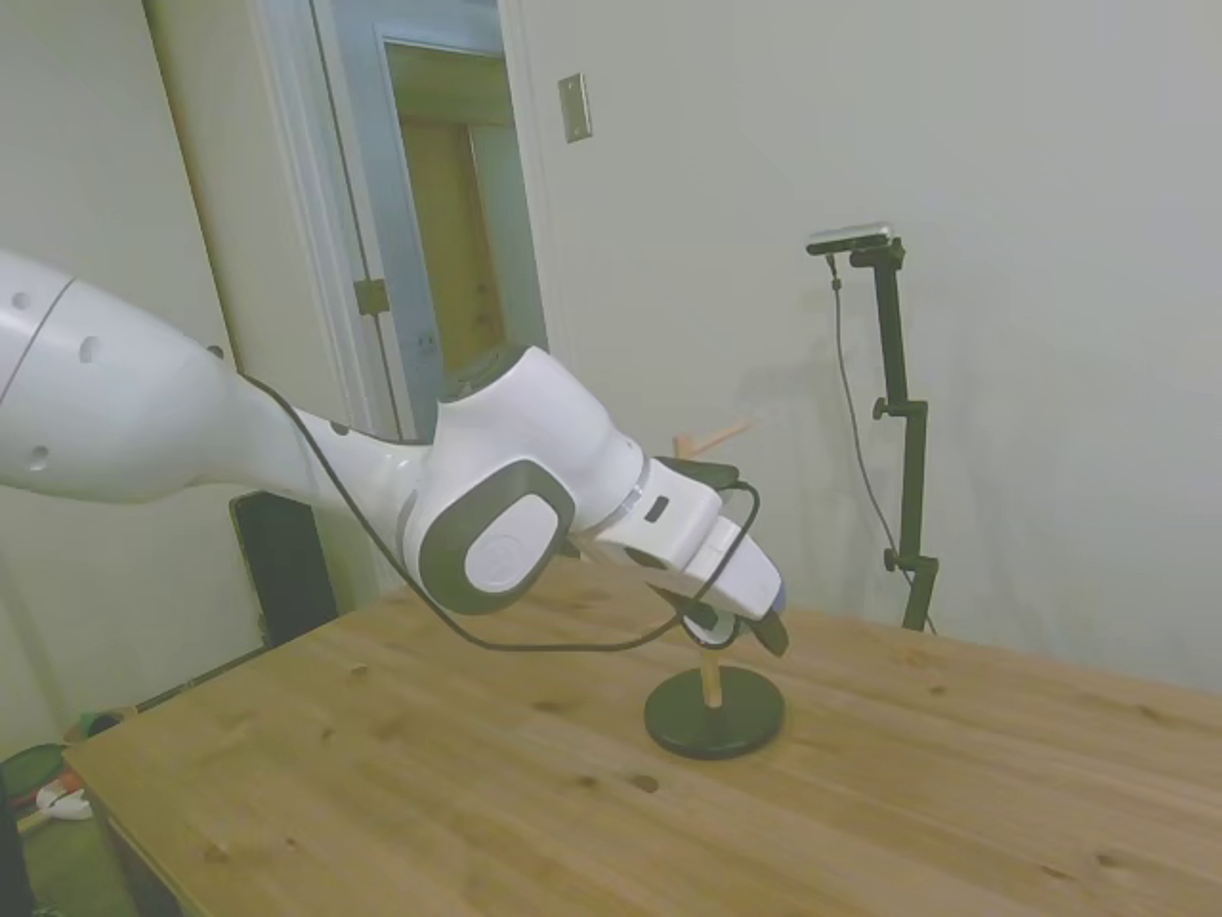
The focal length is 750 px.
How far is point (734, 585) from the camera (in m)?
0.52
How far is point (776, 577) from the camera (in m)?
0.54
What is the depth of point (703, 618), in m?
0.70
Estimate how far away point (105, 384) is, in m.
0.36
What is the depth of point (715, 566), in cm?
51.6
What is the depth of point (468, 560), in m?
0.47
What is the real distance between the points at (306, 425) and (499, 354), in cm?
14.6
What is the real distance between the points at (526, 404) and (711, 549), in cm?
16.2
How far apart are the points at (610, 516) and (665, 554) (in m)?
0.05
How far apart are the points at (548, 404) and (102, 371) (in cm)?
24.1
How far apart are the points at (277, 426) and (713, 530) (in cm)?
30.4
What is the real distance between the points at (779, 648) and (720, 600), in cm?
10.6
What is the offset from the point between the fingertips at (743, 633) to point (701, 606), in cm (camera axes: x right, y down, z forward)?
-3.5, -1.9, 2.2
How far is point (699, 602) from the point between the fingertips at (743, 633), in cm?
4.8
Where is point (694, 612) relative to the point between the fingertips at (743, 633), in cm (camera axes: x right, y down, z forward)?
-4.2, -1.5, 1.7
